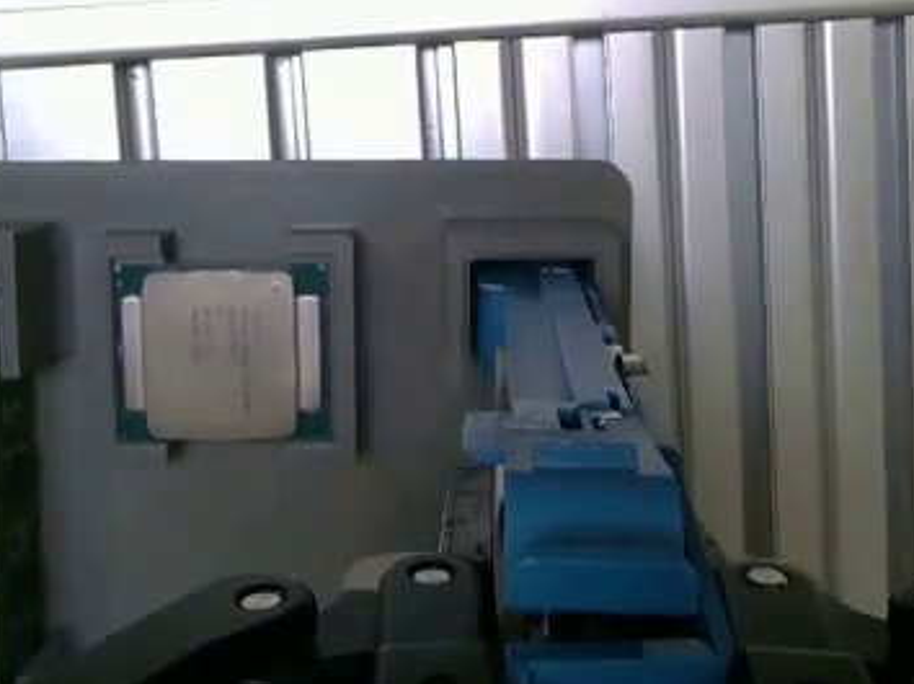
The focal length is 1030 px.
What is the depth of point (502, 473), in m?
0.127
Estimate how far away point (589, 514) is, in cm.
11.6
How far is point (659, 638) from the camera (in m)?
0.107
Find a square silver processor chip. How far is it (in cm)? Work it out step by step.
Pixel: (215, 329)
Edge pixels: (219, 272), (219, 440)
Size in the image = 440 - 272 = 168 px
Physical size ≈ 4.1 cm
Distance = focal length · physical size / size in the image = 1030 · 4.1 / 168 = 25.1 cm
